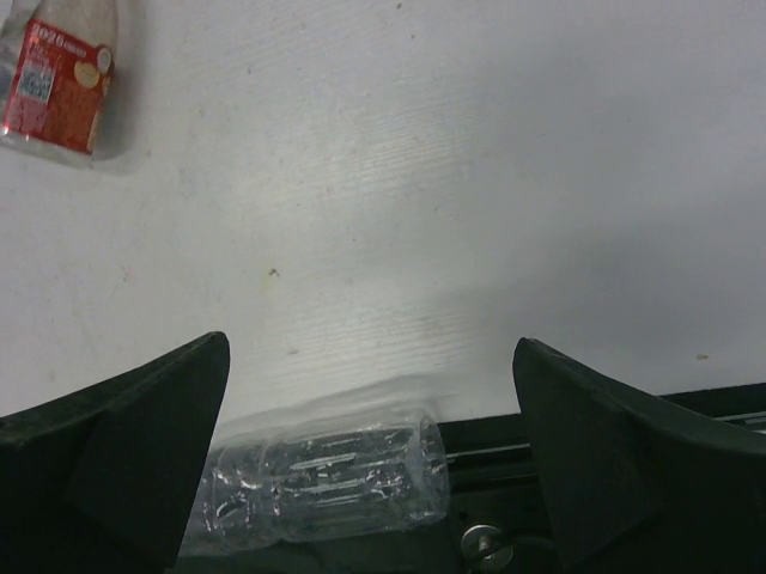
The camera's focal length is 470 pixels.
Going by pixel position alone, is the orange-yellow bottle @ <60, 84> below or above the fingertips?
above
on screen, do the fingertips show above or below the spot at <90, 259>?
below
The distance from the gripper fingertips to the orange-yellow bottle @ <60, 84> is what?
21.4 cm
